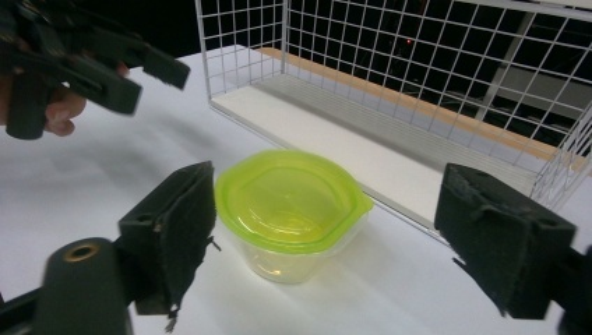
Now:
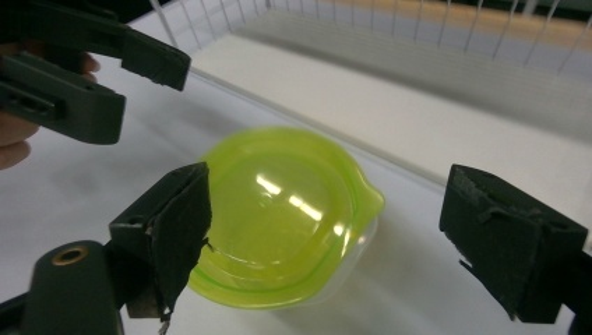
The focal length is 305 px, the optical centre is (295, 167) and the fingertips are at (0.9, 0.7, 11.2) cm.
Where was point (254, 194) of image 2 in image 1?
[273, 196]
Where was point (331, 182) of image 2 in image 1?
[333, 192]
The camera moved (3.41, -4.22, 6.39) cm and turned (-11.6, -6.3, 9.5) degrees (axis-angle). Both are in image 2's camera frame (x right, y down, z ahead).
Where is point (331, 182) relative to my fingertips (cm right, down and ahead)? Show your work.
In image 1: (333, 192)
Lens distortion: small
Without the rotation = (333, 192) rotated by (11.6, 6.3, -9.5) degrees = (367, 120)
Disparity in y = 120 - 182 = -62 px
Pixels from centre = 120 - 167 = -47 px
Depth = (focal length · move down - pixels from centre · move ahead) / disparity = (305 · (-4.22) - (-47) · 6.39) / (-62) = (-1287.1 - (-300.33)) / (-62) = -986.77 / (-62) = 15.9 cm
Right of the camera = (x - centre x) · depth / focal length = (331 - 295) · 15.9 / 305 = 1.9 cm
Down from the camera = (y - centre y) · depth / focal length = (182 - 167) · 15.9 / 305 = 0.8 cm
Offset = (right, down, depth) - fingertips = (1.9, 0.8, 15.9) - (0.9, 0.7, 11.2) = (1.0, 0.1, 4.7) cm
Between the fingers? no
